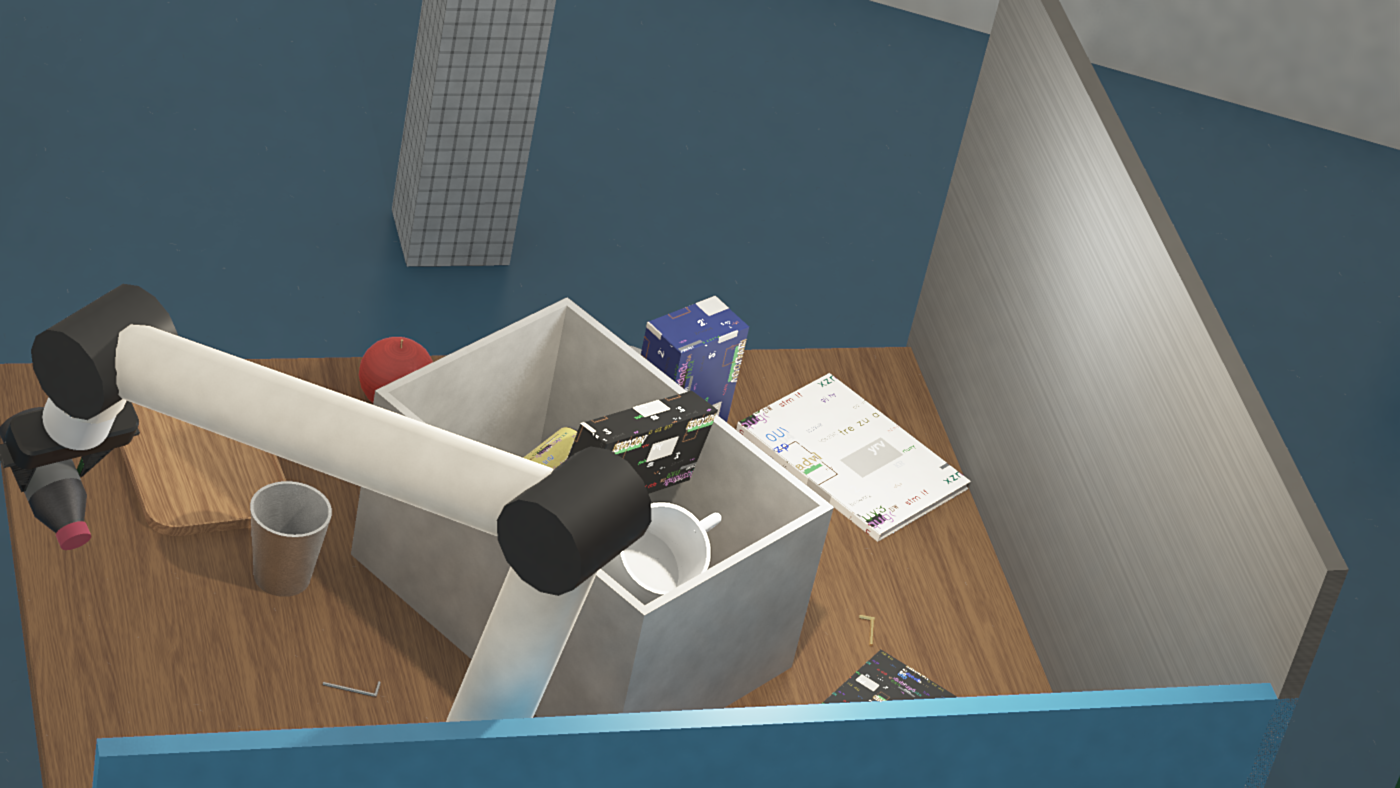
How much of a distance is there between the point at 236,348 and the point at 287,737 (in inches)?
81.78

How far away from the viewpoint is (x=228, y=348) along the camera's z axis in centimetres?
500.6

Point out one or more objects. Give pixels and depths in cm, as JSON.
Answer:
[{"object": "book", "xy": [853, 456], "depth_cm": 394.1}, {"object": "cup", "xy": [287, 535], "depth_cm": 357.7}]

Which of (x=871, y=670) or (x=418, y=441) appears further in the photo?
(x=871, y=670)

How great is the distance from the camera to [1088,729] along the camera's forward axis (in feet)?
10.46

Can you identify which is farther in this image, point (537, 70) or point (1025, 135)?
point (537, 70)

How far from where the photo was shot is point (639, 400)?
3.69m

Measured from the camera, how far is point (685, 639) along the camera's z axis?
348.3 cm

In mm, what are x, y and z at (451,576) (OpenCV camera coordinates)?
(-244, 179, 3595)

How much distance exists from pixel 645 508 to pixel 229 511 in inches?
33.52

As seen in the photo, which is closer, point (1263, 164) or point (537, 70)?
point (537, 70)

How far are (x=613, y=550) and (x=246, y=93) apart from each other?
262.1 cm

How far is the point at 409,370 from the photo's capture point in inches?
151.20

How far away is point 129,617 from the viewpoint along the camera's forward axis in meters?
3.59

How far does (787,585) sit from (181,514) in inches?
24.68

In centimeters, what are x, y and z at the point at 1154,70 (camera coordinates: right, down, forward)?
(73.0, -52.0, 588.4)

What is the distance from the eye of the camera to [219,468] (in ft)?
12.36

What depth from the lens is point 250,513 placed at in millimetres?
3724
